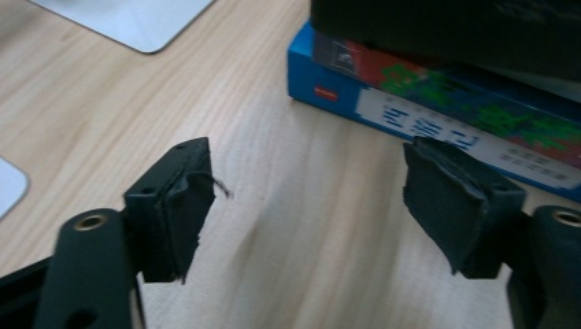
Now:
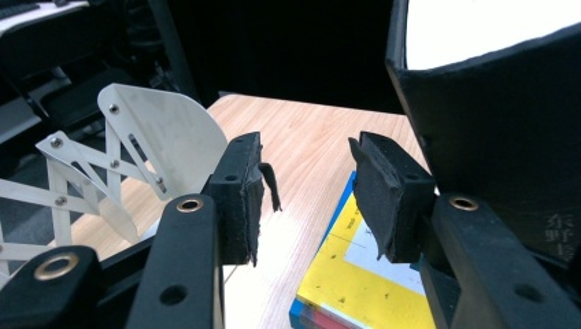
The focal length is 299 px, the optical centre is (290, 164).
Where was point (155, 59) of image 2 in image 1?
out of view
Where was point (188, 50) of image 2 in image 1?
out of view
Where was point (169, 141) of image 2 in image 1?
out of view
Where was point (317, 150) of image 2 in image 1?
out of view
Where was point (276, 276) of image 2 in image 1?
[263, 31]
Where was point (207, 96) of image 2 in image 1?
out of view
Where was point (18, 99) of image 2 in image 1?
out of view
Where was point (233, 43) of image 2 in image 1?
out of view
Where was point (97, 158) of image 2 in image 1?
out of view
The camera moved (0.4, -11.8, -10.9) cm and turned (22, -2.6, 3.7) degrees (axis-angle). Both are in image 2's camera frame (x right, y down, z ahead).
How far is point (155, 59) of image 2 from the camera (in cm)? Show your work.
Match in image 1: out of view, so can't triangulate
Depth: about 197.1 cm
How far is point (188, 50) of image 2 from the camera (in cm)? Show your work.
Match in image 1: out of view, so can't triangulate
Depth: about 136.1 cm
